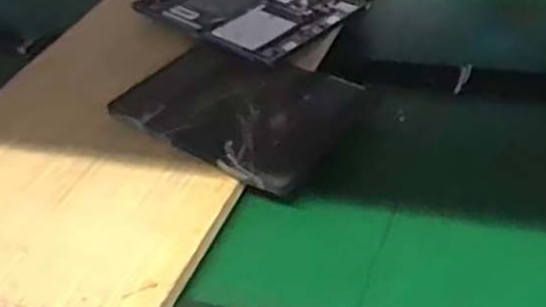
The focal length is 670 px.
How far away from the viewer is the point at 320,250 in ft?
1.91

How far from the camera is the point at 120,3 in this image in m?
0.94

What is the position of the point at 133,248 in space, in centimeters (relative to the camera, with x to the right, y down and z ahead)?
(-11.2, 7.9, 60.4)

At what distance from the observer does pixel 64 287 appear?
1.945 feet

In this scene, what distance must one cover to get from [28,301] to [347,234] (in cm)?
25.9

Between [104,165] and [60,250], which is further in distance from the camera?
[104,165]

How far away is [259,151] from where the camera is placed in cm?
64.4

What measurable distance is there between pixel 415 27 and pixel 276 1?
0.19m

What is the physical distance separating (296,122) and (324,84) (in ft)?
0.19

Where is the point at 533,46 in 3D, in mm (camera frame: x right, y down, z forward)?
(340, -140, 831)

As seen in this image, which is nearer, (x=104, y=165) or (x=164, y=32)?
(x=104, y=165)

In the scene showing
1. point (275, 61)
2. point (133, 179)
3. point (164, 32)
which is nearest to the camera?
point (133, 179)

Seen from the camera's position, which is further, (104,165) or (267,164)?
(104,165)

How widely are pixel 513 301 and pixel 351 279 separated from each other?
13.0 cm

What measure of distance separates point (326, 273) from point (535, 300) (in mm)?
169

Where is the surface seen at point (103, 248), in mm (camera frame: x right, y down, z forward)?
(-138, 79, 614)

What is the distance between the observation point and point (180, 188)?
25.47 inches

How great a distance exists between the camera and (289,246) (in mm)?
590

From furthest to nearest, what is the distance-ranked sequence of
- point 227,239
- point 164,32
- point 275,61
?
point 164,32 > point 275,61 > point 227,239

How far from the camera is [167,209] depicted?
63.0 centimetres

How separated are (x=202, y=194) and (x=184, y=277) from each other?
3.40 inches

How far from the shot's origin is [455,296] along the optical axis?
514 millimetres

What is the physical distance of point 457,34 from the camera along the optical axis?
0.87 m
